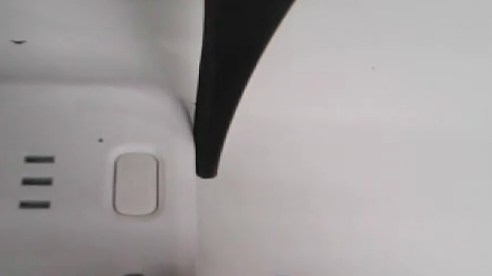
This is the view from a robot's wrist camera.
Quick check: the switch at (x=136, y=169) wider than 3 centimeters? No.
